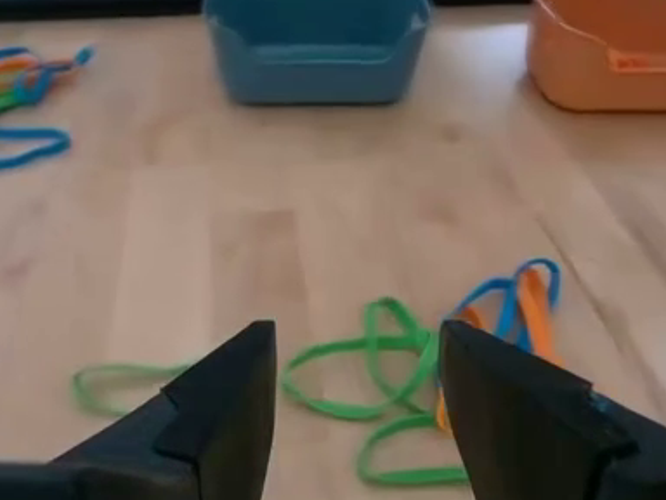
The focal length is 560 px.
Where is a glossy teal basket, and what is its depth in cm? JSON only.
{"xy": [314, 32], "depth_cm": 44.7}
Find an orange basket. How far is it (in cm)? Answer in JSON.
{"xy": [642, 44], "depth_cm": 45.3}
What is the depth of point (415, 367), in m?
0.25
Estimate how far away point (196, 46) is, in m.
0.47
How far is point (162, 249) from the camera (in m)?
0.30
